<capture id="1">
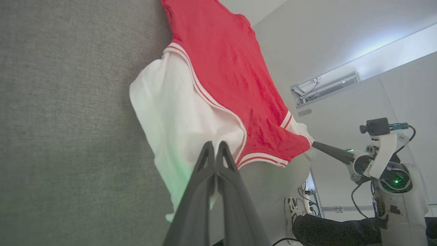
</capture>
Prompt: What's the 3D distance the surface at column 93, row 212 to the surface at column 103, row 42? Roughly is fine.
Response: About 15 cm.

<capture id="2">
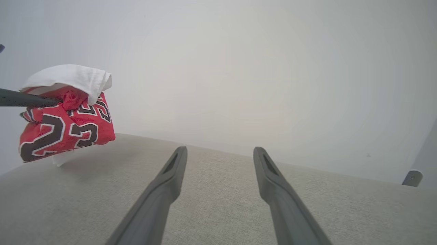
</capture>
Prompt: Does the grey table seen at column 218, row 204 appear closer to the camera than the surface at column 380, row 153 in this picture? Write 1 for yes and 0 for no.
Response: 1

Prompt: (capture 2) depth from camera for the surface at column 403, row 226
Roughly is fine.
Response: The camera is 20 cm from the surface at column 403, row 226.

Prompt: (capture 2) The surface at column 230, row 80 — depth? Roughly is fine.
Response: 50 cm.

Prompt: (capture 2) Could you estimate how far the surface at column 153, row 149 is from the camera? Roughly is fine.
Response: Approximately 42 cm.

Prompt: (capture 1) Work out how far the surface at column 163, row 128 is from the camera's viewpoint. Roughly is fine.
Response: The camera is 14 cm from the surface at column 163, row 128.

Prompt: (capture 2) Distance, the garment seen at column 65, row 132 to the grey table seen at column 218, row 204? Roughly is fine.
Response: Roughly 25 cm in a straight line.

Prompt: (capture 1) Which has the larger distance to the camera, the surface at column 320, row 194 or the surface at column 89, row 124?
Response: The surface at column 320, row 194, I'd say.

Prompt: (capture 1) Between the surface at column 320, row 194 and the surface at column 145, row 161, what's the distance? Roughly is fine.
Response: They're about 149 cm apart.

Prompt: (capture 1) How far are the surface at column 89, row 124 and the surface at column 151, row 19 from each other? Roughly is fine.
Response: Looks like 16 cm.

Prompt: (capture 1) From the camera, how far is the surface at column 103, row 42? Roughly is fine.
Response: About 16 cm.

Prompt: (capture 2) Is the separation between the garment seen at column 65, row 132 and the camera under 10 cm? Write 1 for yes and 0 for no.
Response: 0

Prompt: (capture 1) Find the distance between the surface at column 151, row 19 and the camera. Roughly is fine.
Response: 21 cm from the camera.

